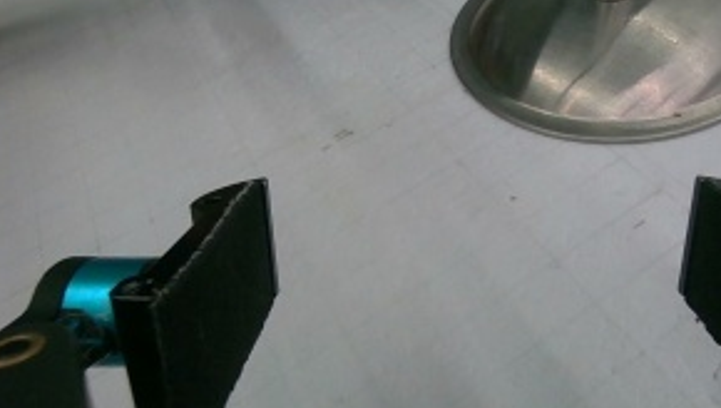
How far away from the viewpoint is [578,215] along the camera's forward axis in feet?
0.600

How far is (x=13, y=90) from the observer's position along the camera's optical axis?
34.5cm

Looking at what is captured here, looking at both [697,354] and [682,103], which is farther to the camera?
[682,103]

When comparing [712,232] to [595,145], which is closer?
[712,232]

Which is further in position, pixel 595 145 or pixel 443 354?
pixel 595 145

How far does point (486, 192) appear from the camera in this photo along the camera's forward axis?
0.200 m

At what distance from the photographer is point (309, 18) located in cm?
31.0

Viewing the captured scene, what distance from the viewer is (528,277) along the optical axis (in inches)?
6.86

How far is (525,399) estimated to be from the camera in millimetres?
151

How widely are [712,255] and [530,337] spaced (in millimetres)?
83

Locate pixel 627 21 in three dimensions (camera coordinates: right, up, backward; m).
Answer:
(0.117, 0.080, -0.222)

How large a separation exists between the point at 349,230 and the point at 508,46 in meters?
0.114

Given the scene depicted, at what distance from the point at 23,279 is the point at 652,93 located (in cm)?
26.7

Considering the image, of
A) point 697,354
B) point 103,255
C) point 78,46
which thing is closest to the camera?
point 697,354

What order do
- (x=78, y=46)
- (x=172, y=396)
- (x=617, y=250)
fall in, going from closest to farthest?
(x=172, y=396) < (x=617, y=250) < (x=78, y=46)

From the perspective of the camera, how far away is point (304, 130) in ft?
0.824

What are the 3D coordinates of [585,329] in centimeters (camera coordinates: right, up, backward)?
(6.8, -3.8, -15.8)

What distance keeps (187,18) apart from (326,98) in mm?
142

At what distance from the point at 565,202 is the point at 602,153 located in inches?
1.09

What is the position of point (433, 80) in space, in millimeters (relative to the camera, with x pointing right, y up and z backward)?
(34, 57, -248)

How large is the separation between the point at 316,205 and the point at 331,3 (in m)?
0.150

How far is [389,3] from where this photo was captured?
29.9 cm

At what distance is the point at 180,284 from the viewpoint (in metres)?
0.071
